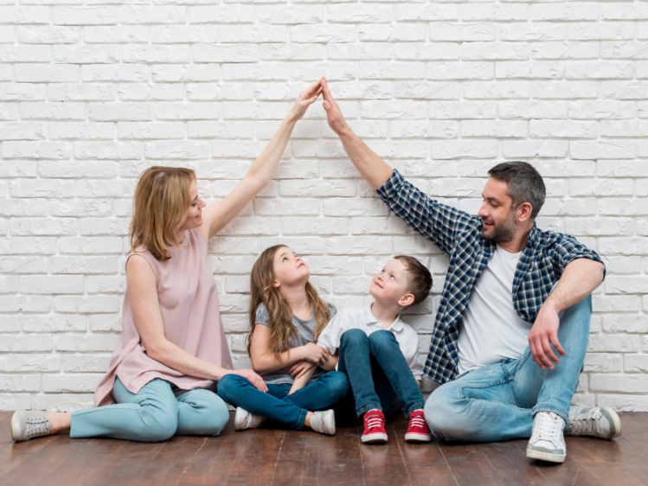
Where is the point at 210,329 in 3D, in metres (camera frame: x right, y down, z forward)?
(-0.51, 0.39, 2.38)

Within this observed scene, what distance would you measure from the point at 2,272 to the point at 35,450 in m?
0.98

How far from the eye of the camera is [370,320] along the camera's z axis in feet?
7.83

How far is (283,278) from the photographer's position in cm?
241

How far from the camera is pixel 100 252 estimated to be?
8.39 ft

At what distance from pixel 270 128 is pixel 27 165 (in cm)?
118

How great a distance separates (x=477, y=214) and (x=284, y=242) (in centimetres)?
94

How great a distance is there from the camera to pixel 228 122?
2.55m

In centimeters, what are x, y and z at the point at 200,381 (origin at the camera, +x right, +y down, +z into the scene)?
(-53, 59, 227)

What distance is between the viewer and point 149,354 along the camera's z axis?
7.43 feet

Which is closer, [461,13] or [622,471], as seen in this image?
[622,471]

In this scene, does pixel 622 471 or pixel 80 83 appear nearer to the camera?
pixel 622 471

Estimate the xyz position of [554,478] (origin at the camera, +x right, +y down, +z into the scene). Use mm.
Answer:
(728, 743, 1674)

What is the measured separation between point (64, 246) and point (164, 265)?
2.00 ft

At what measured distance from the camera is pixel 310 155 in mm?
2560

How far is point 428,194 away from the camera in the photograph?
8.34 feet

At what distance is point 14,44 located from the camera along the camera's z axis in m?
2.54

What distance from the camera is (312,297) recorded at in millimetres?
2493

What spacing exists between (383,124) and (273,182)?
1.95 ft

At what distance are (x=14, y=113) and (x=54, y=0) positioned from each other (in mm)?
572

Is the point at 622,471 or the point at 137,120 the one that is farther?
the point at 137,120
